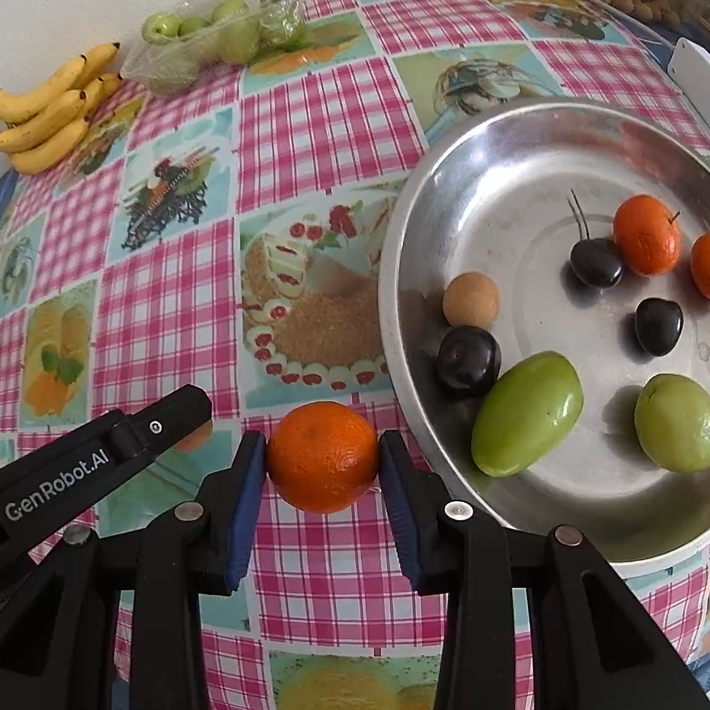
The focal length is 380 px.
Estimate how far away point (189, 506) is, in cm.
7.8
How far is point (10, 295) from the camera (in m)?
0.319
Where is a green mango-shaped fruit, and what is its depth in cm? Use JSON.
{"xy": [533, 405], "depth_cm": 12.2}
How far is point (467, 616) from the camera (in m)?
0.046
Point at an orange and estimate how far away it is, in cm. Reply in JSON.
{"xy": [321, 452], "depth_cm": 10.9}
